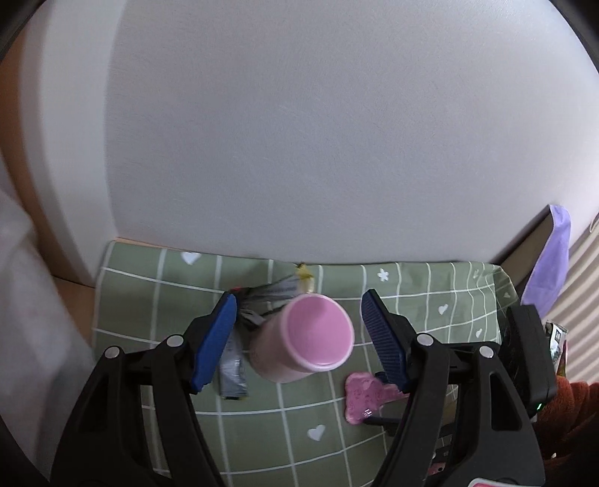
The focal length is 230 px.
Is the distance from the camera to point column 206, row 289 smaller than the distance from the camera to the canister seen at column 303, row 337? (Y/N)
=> N
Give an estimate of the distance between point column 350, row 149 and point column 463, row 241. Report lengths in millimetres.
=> Roughly 226 mm.
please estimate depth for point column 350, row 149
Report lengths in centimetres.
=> It's about 14 cm away.
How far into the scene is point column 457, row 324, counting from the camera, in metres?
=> Maybe 0.24 m.
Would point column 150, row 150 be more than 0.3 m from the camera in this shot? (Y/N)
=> N
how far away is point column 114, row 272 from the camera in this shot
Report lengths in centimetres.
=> I'd estimate 14 cm.
